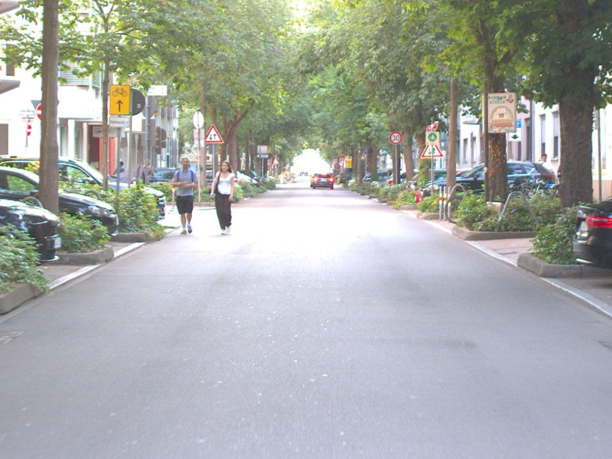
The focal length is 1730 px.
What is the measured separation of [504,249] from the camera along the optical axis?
3343 cm

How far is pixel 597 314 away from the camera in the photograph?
19790 mm

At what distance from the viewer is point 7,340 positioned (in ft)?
54.9

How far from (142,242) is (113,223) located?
85.3 inches

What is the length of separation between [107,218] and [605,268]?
1358 centimetres

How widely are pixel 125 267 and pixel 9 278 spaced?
318 inches

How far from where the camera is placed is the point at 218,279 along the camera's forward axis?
83.1ft

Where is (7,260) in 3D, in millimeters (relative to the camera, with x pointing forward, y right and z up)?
(19522, -3349, -345)

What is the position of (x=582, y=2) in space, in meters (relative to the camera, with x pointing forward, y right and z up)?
(25.63, 4.10, 3.34)

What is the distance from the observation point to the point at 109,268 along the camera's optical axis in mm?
28330

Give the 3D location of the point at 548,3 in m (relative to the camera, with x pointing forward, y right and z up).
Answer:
(26.54, 3.73, 3.44)

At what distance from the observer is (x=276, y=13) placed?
222 ft

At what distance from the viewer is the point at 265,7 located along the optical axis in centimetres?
6639

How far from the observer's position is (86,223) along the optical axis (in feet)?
94.0

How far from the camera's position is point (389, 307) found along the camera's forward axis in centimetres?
2014
